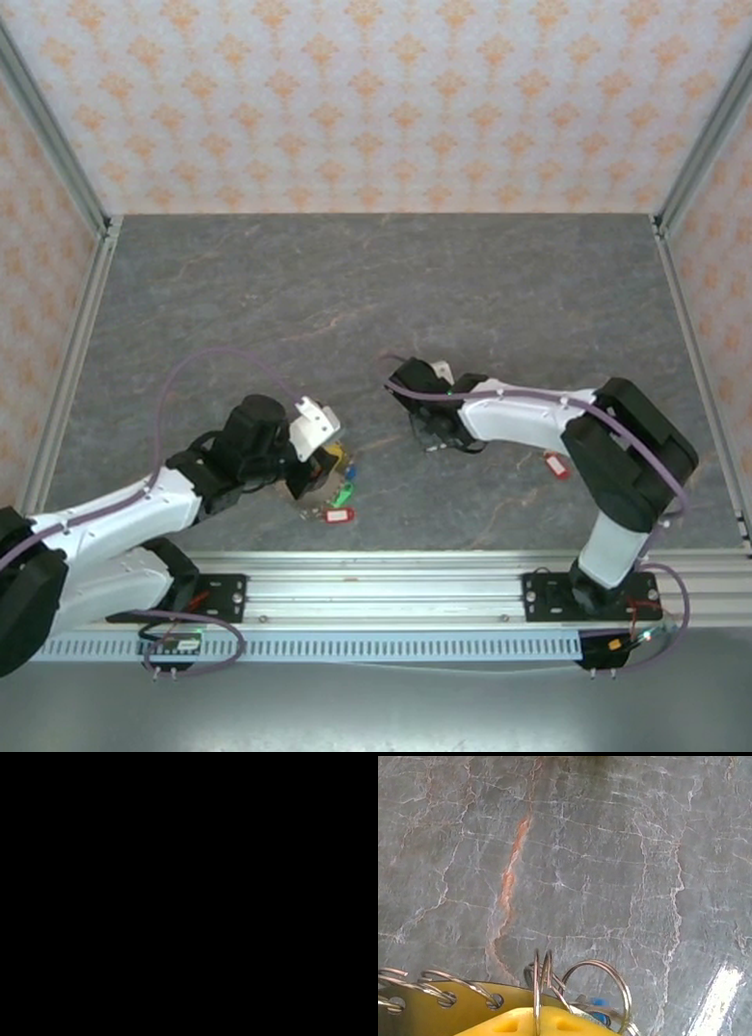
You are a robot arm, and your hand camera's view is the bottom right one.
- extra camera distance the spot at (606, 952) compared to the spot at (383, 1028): 8 cm
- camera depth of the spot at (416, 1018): 10 cm
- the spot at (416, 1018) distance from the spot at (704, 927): 14 cm
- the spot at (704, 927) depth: 19 cm
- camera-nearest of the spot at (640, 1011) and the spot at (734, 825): the spot at (640, 1011)
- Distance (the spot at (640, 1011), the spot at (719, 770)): 16 cm
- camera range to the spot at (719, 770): 24 cm
